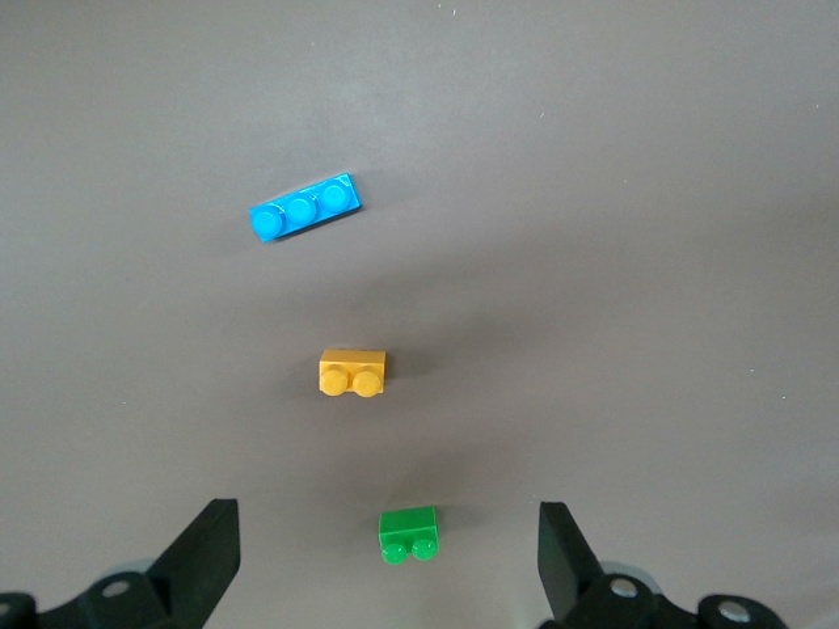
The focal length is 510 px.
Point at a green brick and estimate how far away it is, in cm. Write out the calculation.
Position in the image: (409, 530)
Edges: (379, 539), (436, 532)
Apparent size = sqrt((436 - 379)**2 + (539 - 532)**2) = 57 px
Actual size ~ 6.1 cm
Distance = focal length * actual size / apparent size = 510 * 6.1 / 57 = 54.6 cm
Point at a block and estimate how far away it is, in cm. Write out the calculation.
Position in the image: (312, 206)
Edges: (254, 228), (354, 190)
Apparent size = sqrt((354 - 254)**2 + (228 - 190)**2) = 107 px
Actual size ~ 9.3 cm
Distance = focal length * actual size / apparent size = 510 * 9.3 / 107 = 44.3 cm
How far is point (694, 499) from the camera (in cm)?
59.8
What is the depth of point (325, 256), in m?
0.498
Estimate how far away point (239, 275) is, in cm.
49.8
